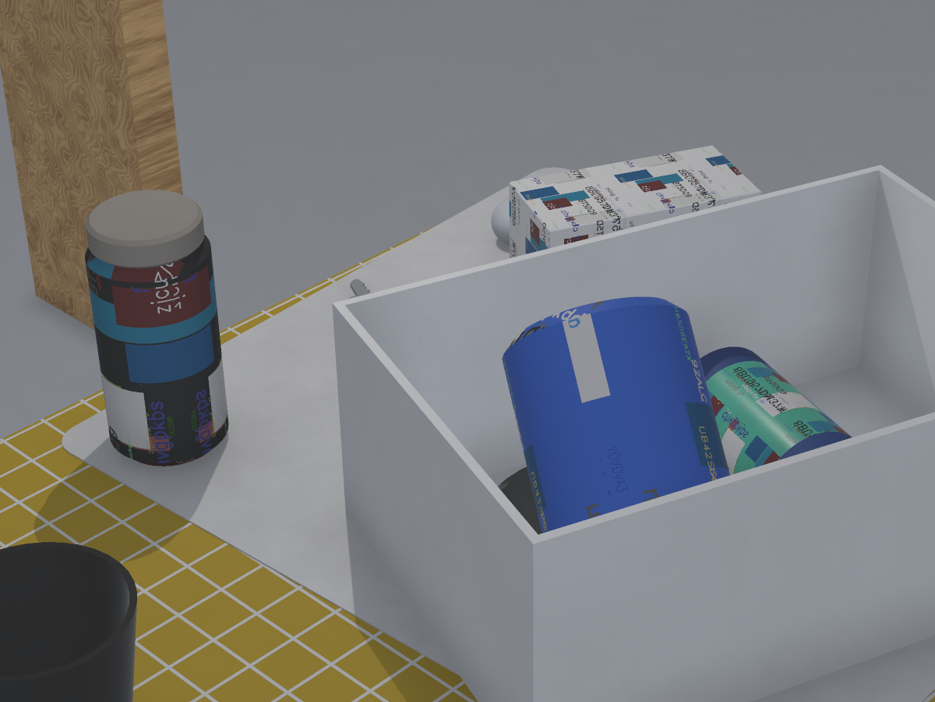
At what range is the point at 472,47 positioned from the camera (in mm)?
3569

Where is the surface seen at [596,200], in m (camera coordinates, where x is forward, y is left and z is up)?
(1.078, -0.070, 0.082)

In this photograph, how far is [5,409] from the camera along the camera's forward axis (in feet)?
8.501

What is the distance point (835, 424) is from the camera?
919 mm

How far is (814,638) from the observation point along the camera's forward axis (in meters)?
0.840

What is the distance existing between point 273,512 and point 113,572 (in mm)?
182

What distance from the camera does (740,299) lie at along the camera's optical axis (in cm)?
99.8

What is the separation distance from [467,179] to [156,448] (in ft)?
7.129

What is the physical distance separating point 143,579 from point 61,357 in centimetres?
182.3

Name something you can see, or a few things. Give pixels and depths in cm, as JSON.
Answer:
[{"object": "jar", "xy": [612, 408], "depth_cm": 82.5}]

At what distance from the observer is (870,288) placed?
1.030 meters

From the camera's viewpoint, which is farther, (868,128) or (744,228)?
(868,128)

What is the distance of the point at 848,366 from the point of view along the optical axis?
105.5 cm

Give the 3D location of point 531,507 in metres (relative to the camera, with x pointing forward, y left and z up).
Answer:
(0.924, -0.030, -0.073)

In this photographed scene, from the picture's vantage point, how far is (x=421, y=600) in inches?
34.75

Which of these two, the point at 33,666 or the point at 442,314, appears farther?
the point at 442,314

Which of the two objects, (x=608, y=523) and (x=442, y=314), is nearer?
(x=608, y=523)

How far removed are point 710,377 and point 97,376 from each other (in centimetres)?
180.9
